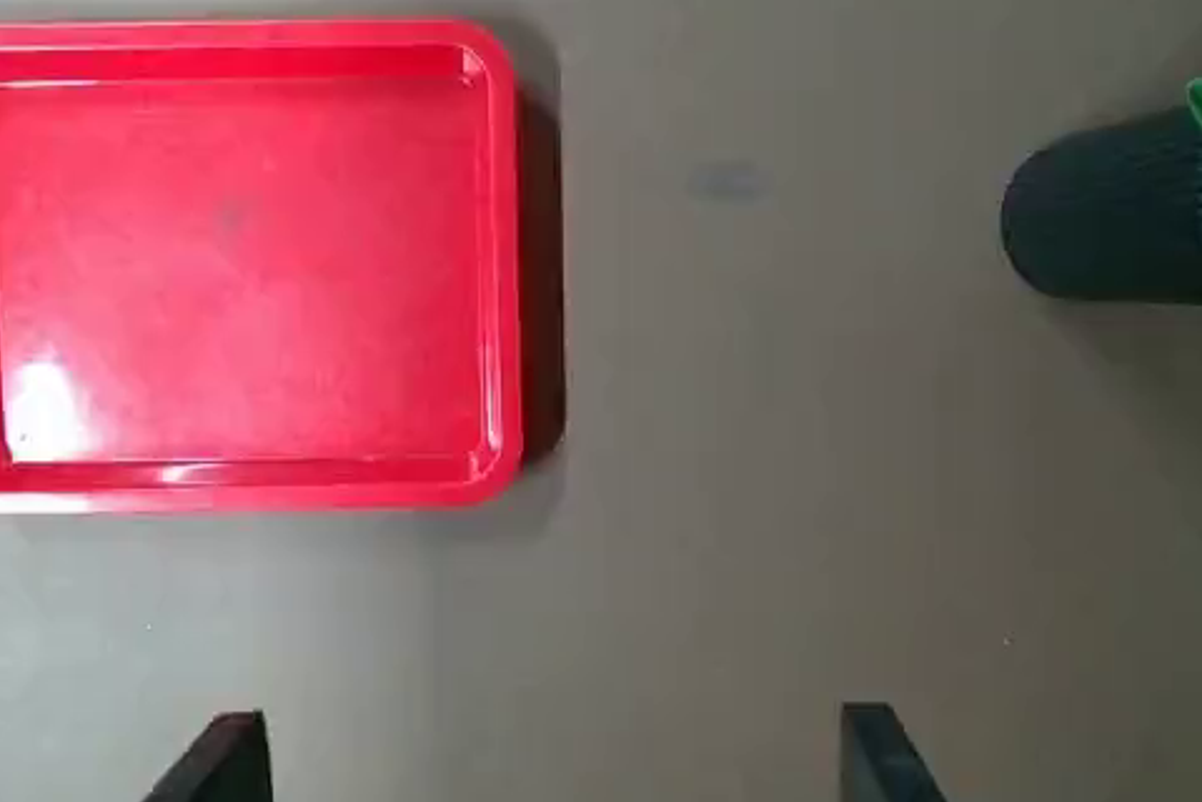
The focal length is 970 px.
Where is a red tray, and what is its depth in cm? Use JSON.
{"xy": [209, 251], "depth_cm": 55.3}
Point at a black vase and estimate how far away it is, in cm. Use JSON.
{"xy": [1128, 209], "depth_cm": 43.2}
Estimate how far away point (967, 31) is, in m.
0.551
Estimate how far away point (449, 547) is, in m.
0.574
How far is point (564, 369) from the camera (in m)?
0.565
